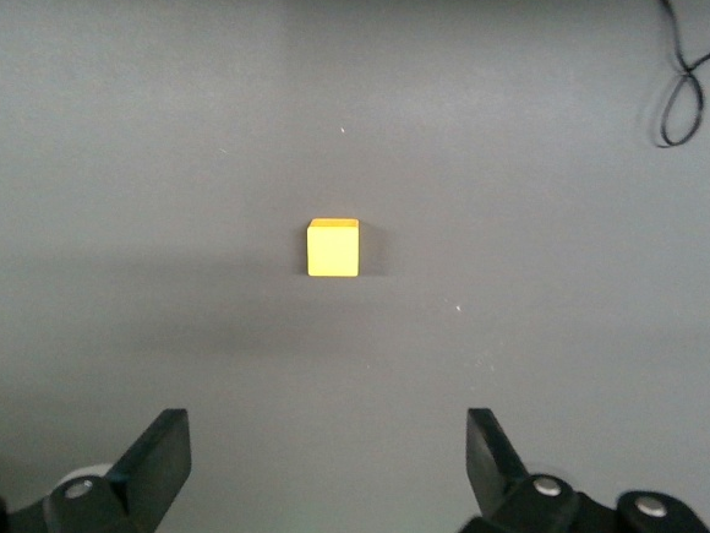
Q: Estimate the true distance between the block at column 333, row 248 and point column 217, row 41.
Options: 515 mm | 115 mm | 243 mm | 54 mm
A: 243 mm
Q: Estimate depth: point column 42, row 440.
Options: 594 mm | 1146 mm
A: 594 mm
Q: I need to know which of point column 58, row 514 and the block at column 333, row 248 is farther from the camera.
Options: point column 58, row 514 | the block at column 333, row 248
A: the block at column 333, row 248
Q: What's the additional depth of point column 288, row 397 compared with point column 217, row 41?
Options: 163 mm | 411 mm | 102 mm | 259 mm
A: 102 mm
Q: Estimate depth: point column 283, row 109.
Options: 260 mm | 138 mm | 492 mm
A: 492 mm
